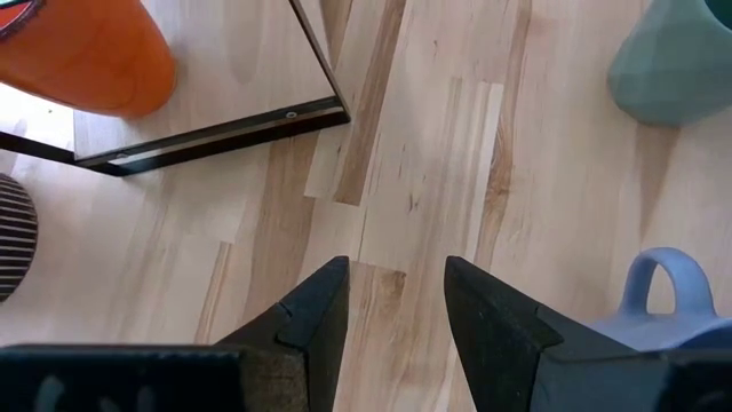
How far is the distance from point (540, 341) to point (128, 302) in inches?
12.47

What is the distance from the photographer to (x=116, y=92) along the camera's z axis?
22.6 cm

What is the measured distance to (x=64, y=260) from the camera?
301mm

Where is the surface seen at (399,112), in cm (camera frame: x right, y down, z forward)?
(2.4, -7.4, 28.6)

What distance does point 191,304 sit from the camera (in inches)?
11.01

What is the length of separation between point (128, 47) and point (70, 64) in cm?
3.4

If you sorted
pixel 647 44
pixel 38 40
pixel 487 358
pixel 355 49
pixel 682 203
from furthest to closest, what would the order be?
pixel 355 49, pixel 682 203, pixel 647 44, pixel 38 40, pixel 487 358

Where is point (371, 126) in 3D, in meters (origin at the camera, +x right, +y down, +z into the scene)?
(0.002, -0.064, 0.287)

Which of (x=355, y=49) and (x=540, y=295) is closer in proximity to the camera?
(x=540, y=295)

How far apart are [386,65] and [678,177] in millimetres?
223

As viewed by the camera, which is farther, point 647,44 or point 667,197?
point 667,197

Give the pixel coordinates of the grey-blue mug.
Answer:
(662, 309)

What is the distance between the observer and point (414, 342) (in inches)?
10.02

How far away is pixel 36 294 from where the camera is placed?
0.980ft

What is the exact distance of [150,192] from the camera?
30.1 cm

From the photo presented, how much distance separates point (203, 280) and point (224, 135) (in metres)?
0.111

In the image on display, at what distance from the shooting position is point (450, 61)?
288 mm

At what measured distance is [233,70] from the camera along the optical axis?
0.259 m
